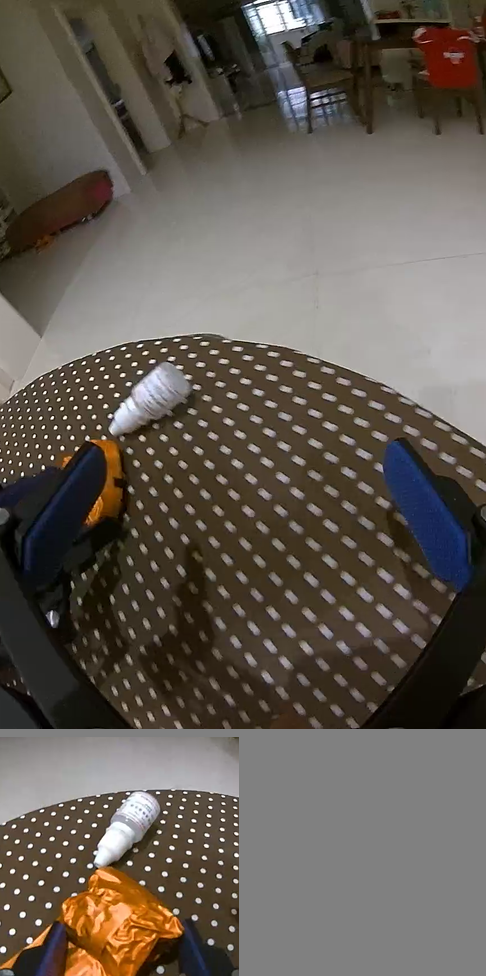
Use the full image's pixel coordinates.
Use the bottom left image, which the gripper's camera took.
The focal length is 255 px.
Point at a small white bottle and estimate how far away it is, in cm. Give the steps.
Pixel: (129, 826)
Edge pixels: (110, 821), (139, 841)
Size in pixels = √((139 - 110)² + (841 - 821)²) = 35 px
Actual size ≈ 2.4 cm
Distance from the camera = focal length · actual size / size in pixels = 255 · 2.4 / 35 = 17.5 cm
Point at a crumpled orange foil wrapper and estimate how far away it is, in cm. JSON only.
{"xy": [106, 950], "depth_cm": 10.8}
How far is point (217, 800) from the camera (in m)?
0.215
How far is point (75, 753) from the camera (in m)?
1.786
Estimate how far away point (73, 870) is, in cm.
16.4
